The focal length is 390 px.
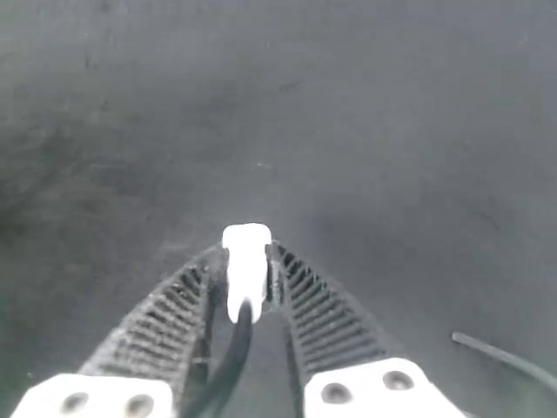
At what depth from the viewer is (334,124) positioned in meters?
0.208

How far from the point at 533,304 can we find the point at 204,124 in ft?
0.649

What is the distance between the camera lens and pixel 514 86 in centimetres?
22.0

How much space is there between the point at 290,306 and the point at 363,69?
0.506 feet

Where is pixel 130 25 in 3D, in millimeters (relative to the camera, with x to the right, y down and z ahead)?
(-72, -89, 200)

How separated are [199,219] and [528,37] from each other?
20.9 cm

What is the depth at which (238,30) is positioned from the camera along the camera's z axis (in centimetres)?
20.6

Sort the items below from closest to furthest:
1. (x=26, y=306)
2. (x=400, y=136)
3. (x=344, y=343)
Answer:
(x=344, y=343), (x=26, y=306), (x=400, y=136)

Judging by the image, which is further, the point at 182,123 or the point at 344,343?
the point at 182,123

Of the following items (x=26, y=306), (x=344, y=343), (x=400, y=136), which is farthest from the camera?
(x=400, y=136)

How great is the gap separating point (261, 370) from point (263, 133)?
118mm

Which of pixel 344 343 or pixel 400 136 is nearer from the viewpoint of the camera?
pixel 344 343

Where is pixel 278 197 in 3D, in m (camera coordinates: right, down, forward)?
(0.003, -0.003, 0.202)

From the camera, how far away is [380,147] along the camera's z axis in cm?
21.0

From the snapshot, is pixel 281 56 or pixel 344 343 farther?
pixel 281 56

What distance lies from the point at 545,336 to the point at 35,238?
0.869 ft

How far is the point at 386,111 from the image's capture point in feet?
0.694

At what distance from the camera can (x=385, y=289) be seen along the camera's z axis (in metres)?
0.204

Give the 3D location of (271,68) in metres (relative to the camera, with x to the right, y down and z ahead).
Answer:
(-0.001, -0.070, 0.206)

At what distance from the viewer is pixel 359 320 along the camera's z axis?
9.3 centimetres

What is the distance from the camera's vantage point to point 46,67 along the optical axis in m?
0.194

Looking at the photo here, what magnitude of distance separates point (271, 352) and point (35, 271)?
11.9cm

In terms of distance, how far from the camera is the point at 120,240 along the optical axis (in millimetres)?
192
